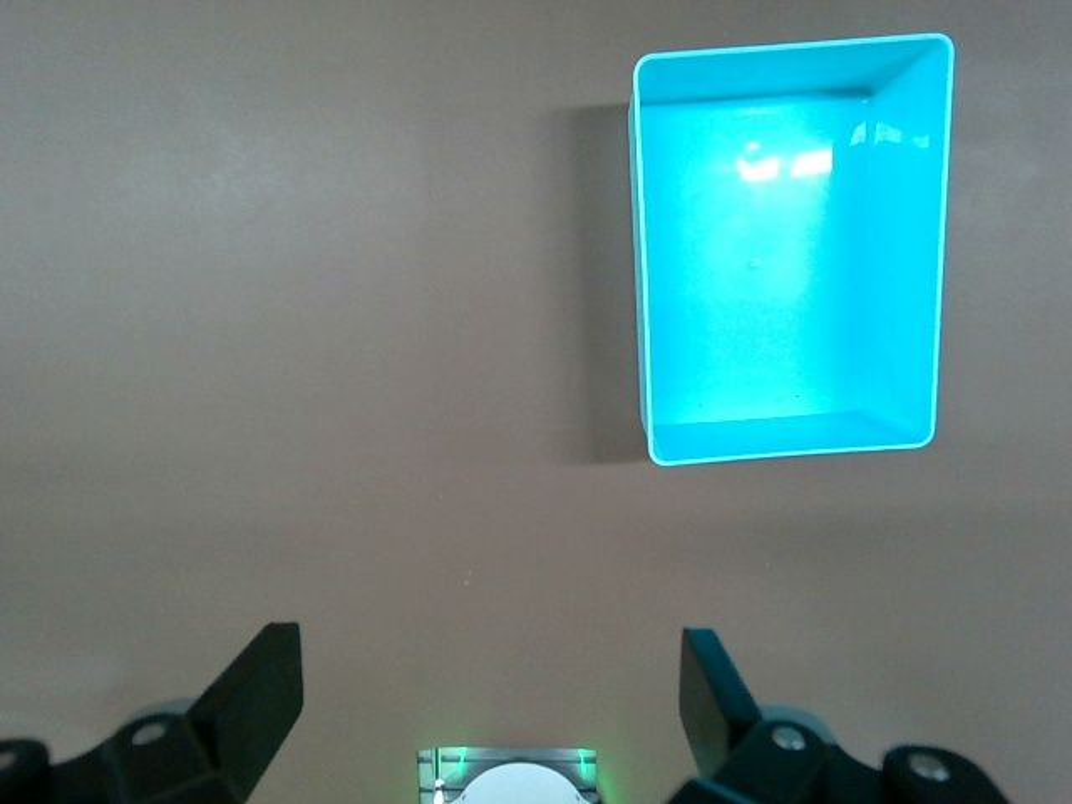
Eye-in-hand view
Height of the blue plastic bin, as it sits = 9.2 cm
